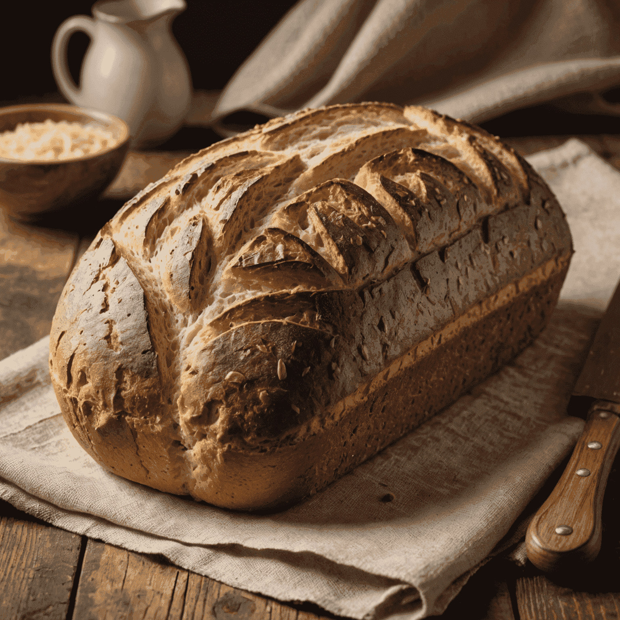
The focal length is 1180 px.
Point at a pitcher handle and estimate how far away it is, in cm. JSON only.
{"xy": [62, 53], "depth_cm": 88.1}
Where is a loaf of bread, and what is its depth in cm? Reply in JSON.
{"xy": [302, 300], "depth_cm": 55.7}
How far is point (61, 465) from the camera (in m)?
0.588
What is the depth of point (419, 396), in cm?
61.3
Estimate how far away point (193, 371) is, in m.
0.549
